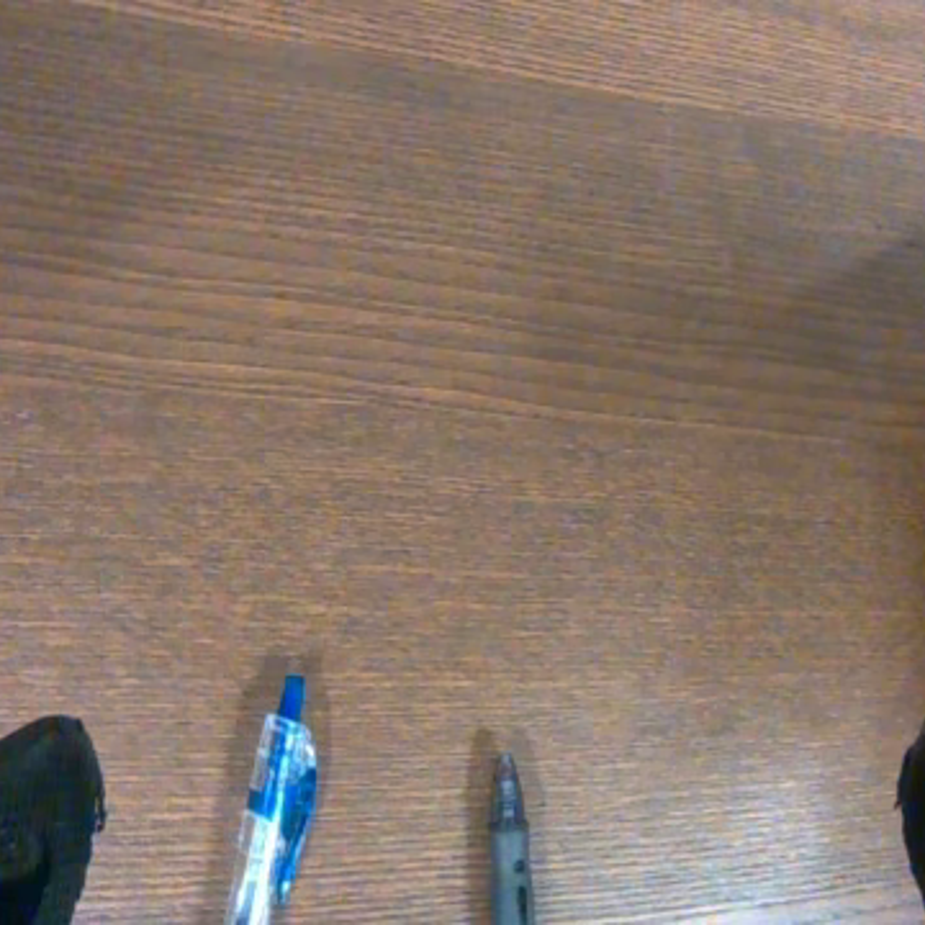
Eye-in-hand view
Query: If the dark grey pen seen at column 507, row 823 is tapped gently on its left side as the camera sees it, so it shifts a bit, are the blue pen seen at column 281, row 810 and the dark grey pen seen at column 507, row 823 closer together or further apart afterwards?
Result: further apart
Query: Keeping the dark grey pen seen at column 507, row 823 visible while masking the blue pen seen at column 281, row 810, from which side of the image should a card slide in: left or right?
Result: left
